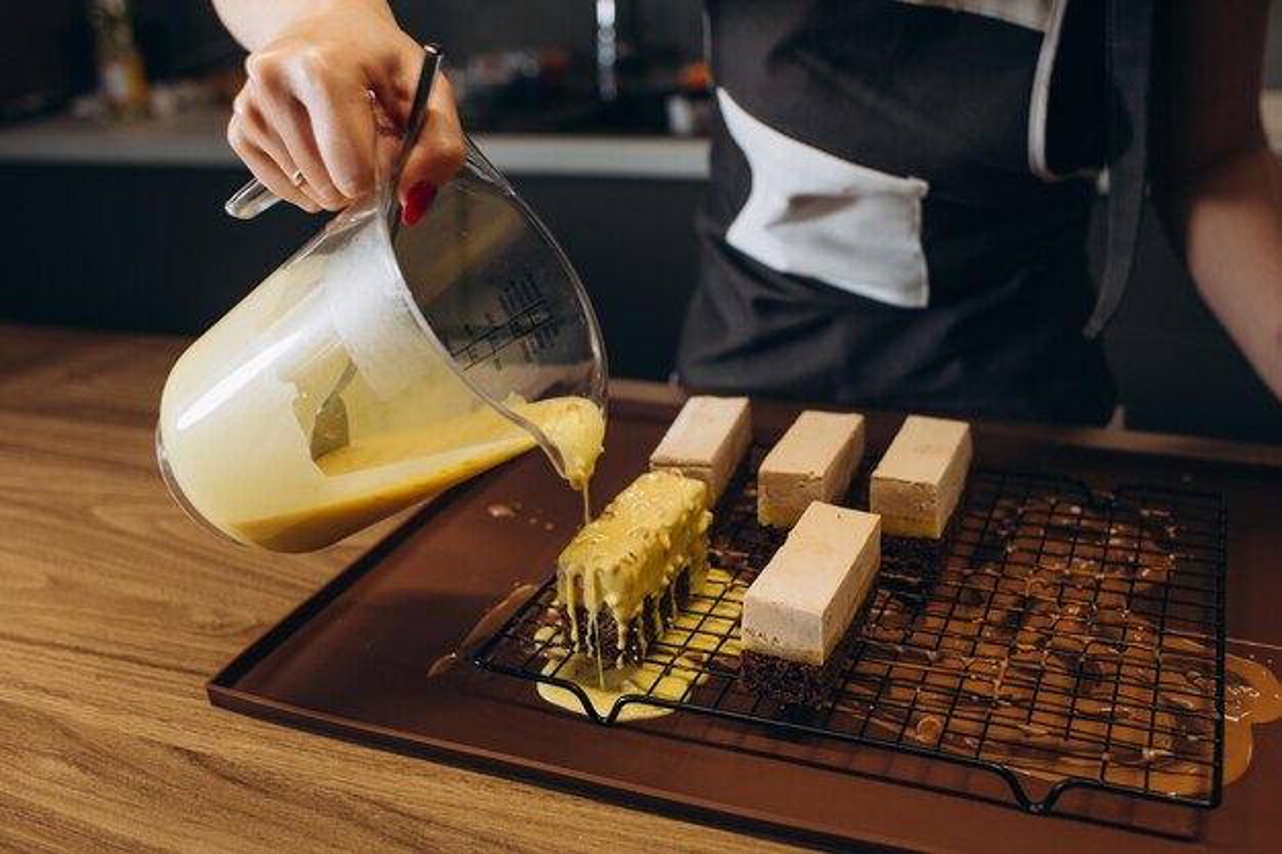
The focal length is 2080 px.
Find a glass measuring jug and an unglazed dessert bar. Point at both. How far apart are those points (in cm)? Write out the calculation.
Glass measuring jug: at (386, 371), depth ≈ 77.0 cm
Unglazed dessert bar: at (809, 605), depth ≈ 81.5 cm
Gap in the image plane ≈ 18.4 cm
Depth gap = 81.5 - 77.0 = 4.5 cm
Total distance = √(gap in the image plane² + depth gap²) = √(18.4² + 4.5²) = 18.9 cm
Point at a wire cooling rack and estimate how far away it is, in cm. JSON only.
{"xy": [979, 644], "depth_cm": 85.3}
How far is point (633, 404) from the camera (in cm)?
112.8
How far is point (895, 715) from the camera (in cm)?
80.8
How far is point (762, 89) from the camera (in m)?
1.114
